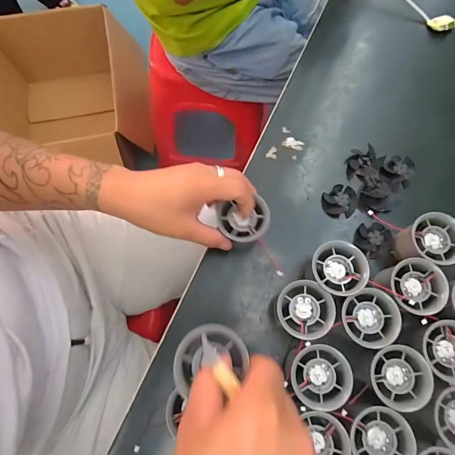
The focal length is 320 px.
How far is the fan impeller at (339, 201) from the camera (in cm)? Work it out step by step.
Edges: (320, 201), (357, 201)
True size ≈ 4.6 cm
Apparent size = 357 − 320 = 37 px
Depth = focal length × true size / apparent size = 320 × 4.6 / 37 = 39.8 cm
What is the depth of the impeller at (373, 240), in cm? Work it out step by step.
Edges: (352, 240), (393, 240)
True size ≈ 4.9 cm
Apparent size = 393 − 352 = 41 px
Depth = focal length × true size / apparent size = 320 × 4.9 / 41 = 38.2 cm
